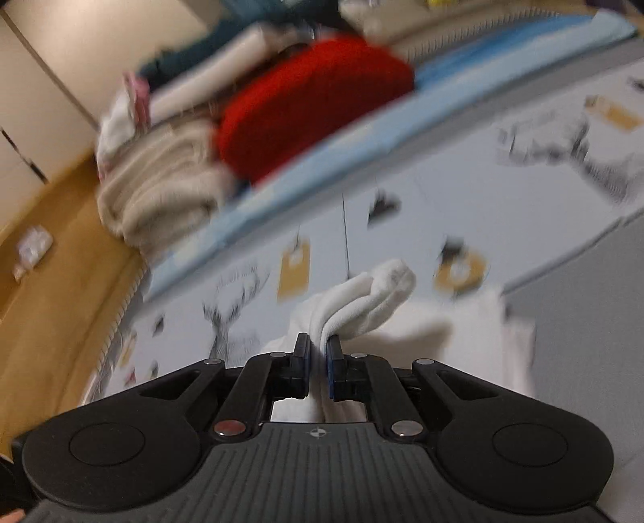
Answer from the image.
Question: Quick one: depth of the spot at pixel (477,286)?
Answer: 276 mm

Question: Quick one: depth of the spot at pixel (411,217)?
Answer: 405 mm

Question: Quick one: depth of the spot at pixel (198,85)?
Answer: 736 mm

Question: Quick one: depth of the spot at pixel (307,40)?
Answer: 676 mm

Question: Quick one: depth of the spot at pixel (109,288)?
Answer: 954 mm

